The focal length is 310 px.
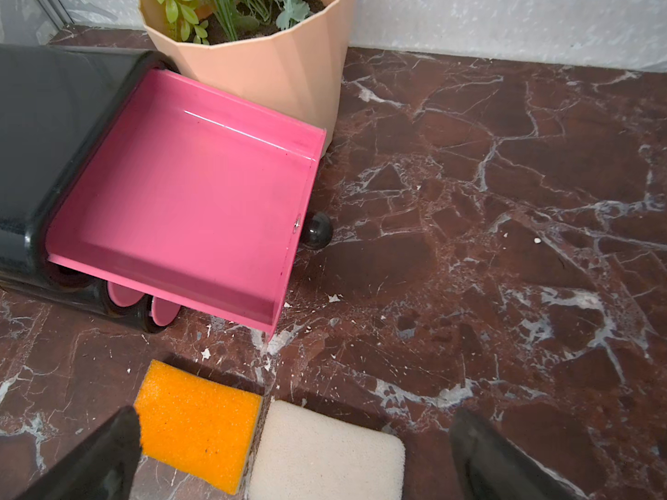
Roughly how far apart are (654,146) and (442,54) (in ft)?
0.908

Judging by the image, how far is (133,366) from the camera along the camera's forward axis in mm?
297

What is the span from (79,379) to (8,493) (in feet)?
0.327

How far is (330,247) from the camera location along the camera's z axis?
14.00 inches

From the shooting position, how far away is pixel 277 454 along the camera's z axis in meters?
0.248

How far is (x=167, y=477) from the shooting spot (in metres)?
0.260

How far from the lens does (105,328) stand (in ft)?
1.024

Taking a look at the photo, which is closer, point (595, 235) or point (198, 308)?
point (198, 308)

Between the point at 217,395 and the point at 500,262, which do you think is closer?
the point at 217,395

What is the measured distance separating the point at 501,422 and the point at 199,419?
25.8 centimetres

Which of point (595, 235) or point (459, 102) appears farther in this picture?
point (459, 102)

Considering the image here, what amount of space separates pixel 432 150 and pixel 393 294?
18.9 centimetres

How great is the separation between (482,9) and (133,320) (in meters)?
0.582

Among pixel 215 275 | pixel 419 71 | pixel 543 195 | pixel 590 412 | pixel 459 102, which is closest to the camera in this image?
pixel 215 275

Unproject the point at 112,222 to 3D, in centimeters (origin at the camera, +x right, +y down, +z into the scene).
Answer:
(-15.8, -1.8, 20.1)

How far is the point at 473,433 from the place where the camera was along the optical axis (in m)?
0.089

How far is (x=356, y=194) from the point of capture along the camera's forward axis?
386 mm

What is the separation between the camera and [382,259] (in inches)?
13.73

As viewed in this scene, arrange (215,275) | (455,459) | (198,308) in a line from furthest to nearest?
(215,275)
(198,308)
(455,459)

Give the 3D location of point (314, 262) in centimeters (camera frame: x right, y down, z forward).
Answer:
(-2.4, 1.3, 34.8)

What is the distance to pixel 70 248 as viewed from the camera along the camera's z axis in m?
0.185

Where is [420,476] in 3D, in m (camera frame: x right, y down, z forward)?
(0.069, 0.172, 0.268)

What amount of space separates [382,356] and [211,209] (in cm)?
20.2
